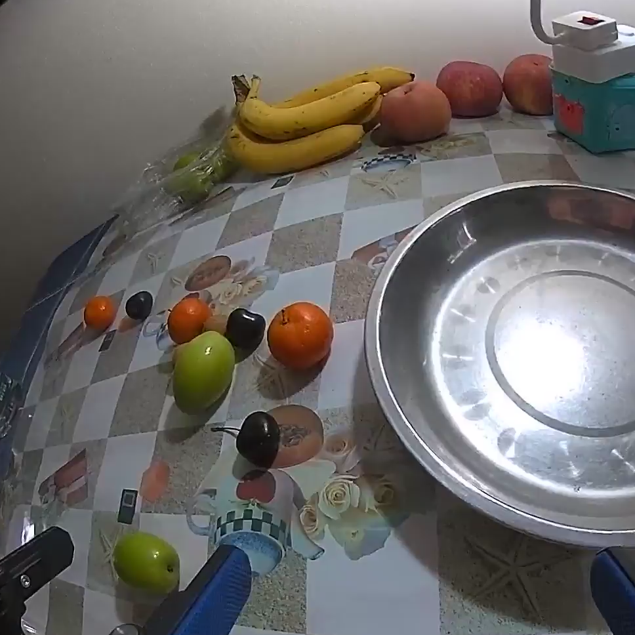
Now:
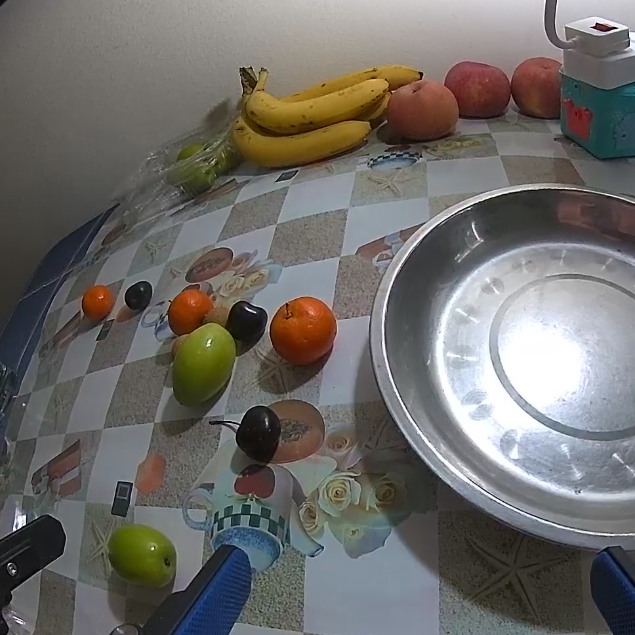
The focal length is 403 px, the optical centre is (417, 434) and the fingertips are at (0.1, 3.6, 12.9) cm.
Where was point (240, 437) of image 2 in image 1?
[241, 443]
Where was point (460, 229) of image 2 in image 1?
[453, 229]
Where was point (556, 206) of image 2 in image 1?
[548, 203]
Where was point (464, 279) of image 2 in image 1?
[458, 279]
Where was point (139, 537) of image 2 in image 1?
[142, 545]
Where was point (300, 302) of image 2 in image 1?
[296, 307]
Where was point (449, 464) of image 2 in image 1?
[445, 465]
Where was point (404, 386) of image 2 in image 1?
[401, 388]
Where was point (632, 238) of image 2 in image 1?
[627, 232]
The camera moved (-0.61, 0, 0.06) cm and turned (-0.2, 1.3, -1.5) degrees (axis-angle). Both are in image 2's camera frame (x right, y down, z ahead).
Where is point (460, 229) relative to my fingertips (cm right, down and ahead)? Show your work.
Match in image 1: (453, 229)
Lens distortion: too large to triangulate
Depth by eye ≈ 22.8 cm
Right of the camera ≈ 2.7 cm
Down from the camera ≈ -12.8 cm
Offset = (right, down, depth) − fingertips = (2.7, -12.8, 22.8) − (0.1, 3.6, 12.9) = (2.6, -16.4, 9.9) cm
Between the fingers? no
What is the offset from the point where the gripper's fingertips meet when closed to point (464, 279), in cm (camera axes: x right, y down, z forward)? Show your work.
Match in image 1: (458, 279)
Lens distortion: small
Without the rotation = (458, 279) rotated by (0.2, -1.3, 1.5) degrees = (453, 279)
Parallax in x = 453 − 464 = -11 px
Pixels from centre = 453 − 417 = 36 px
Depth = (focal length × move right − pixels from centre × move ahead) / parallax = (403 × (-0.61) − 36 × 0.06) / (-11) = (-245.83 − 2.16) / (-11) = -247.99 / (-11) = 22.5 cm
Right of the camera ≈ 2.7 cm
Down from the camera ≈ -9.1 cm
Offset = (right, down, depth) − fingertips = (2.7, -9.1, 22.5) − (0.1, 3.6, 12.9) = (2.6, -12.7, 9.6) cm
Between the fingers? no
